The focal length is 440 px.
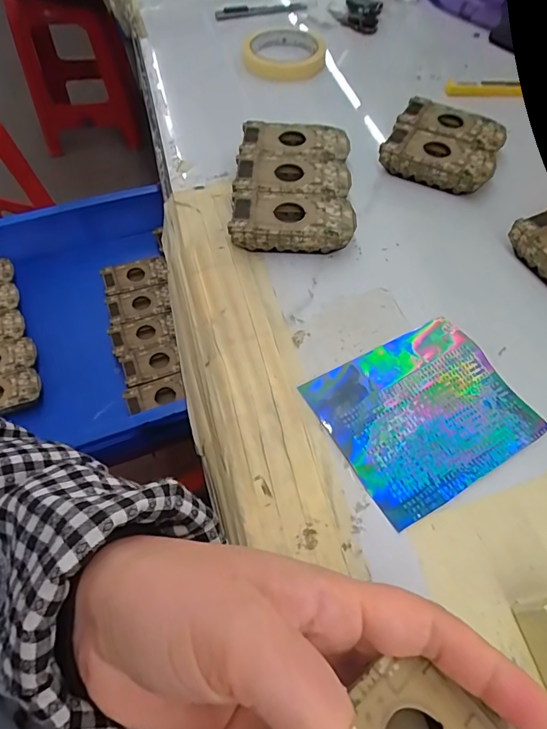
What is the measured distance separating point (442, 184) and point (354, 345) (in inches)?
7.48

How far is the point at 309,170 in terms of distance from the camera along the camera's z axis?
1.233 ft

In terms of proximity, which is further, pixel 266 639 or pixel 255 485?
pixel 255 485

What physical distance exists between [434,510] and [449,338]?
12.2cm

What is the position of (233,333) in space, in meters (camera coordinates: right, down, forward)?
(-0.028, -0.022, 0.308)

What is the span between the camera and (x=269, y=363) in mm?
295

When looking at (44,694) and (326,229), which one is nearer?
(44,694)

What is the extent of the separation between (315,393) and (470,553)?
12.5cm

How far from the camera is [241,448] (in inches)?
10.47

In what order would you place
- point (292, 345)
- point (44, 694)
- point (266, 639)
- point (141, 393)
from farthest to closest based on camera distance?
point (141, 393) > point (292, 345) > point (44, 694) > point (266, 639)

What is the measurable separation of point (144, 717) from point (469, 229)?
386mm

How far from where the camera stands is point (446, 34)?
653mm

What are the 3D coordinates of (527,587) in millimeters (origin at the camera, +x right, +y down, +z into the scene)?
(133, 117, 231)

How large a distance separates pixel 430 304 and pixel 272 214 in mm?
141

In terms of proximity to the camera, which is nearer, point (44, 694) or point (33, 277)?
point (44, 694)

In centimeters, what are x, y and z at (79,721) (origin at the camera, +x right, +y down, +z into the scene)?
(-6.5, 11.9, 14.7)

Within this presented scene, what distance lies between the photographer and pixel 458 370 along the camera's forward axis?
0.301 metres

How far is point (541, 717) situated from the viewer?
13.5 centimetres

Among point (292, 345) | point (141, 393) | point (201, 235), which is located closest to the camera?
point (292, 345)

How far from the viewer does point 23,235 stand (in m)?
0.620

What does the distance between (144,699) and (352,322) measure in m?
0.248

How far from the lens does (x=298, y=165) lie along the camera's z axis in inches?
15.04

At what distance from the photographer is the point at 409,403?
0.286 metres
